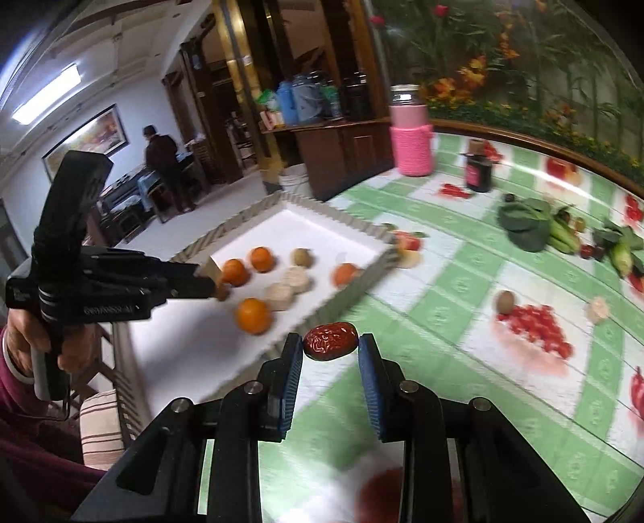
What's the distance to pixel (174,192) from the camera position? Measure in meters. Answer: ~2.85 m
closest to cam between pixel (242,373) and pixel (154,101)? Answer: Pixel (242,373)
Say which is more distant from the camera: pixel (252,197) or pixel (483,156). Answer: Pixel (252,197)
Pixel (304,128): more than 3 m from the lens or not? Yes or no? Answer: No
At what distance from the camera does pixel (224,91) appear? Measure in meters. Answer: ~3.31 m
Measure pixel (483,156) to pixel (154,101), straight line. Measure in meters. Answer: ~5.40 m
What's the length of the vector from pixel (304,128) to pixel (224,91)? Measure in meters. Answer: ~3.56 m
